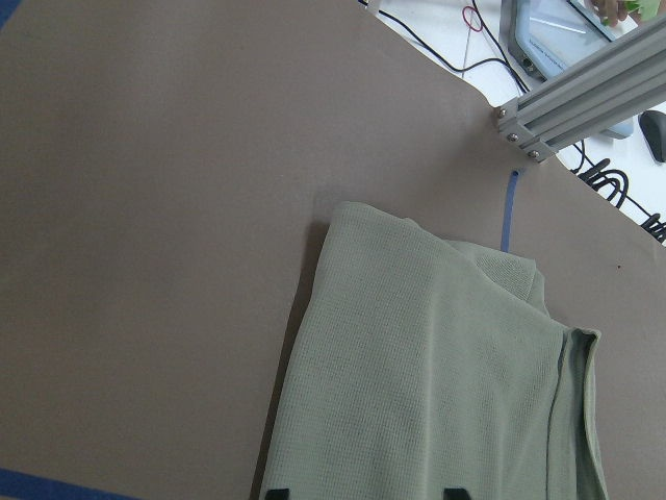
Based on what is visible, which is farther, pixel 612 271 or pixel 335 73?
pixel 612 271

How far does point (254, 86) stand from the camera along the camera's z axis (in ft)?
1.094

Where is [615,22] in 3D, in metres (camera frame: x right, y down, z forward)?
(0.561, -0.458, 0.956)

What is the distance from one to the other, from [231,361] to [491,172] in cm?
30.6

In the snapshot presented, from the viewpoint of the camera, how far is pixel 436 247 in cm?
38.4

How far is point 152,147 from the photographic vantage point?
0.283 m

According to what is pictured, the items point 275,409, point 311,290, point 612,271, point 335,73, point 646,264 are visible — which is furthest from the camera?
point 646,264

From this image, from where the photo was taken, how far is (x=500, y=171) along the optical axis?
18.20 inches

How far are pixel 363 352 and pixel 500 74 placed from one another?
21.83 inches

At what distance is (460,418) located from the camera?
1.165 feet

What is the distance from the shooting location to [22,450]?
0.699 feet

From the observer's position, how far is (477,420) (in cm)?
36.3

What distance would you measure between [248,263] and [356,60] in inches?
8.02

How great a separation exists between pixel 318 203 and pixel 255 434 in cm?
15.6

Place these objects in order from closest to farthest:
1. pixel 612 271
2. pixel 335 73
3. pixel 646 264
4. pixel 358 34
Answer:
pixel 335 73 < pixel 358 34 < pixel 612 271 < pixel 646 264

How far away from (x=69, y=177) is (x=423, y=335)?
0.250 metres

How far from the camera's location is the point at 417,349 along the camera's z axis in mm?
350

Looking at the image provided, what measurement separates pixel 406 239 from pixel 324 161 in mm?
86

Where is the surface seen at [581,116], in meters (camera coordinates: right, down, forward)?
(0.220, -0.121, 0.429)

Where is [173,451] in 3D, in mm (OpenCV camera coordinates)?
(-82, 101, 246)

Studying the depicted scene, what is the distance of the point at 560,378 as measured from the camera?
1.417 ft

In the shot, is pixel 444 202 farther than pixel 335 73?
Yes

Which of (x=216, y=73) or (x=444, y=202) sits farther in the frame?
(x=444, y=202)
